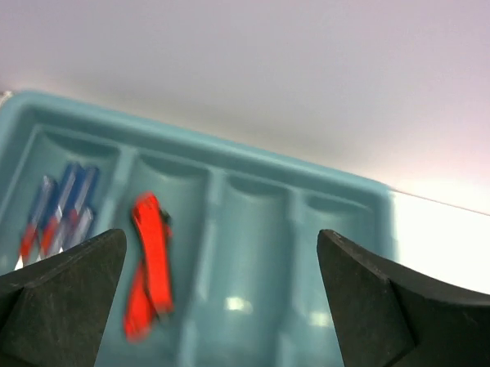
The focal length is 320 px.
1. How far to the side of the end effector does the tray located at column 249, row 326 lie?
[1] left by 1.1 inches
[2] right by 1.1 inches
2
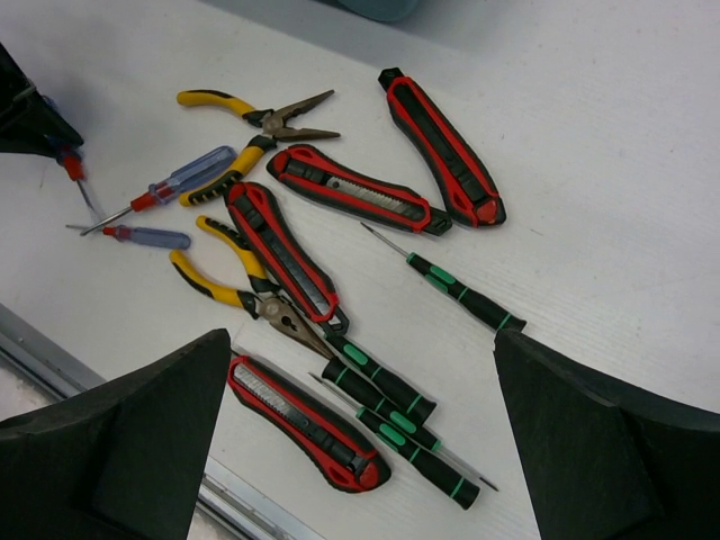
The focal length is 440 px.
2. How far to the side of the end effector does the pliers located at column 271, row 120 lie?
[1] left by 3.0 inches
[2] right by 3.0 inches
1
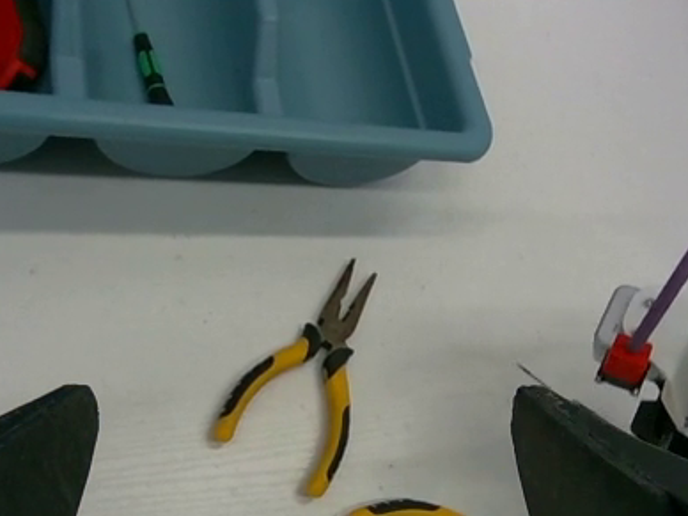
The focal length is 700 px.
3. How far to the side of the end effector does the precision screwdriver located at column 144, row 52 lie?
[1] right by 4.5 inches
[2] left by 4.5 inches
2
